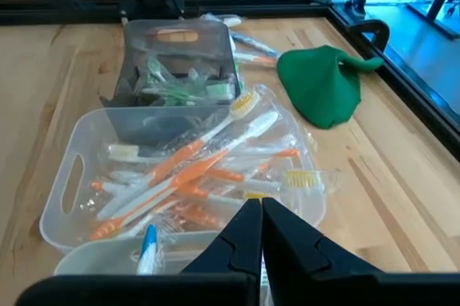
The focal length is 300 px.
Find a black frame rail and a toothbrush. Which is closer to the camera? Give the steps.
Black frame rail: at (63, 8), depth ≈ 55.1 cm
Toothbrush: at (260, 124), depth ≈ 26.1 cm
Compare the depths: 26.1 < 55.1
Closer: toothbrush
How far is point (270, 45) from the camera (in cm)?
55.1
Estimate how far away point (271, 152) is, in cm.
25.1
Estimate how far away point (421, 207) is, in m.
0.319
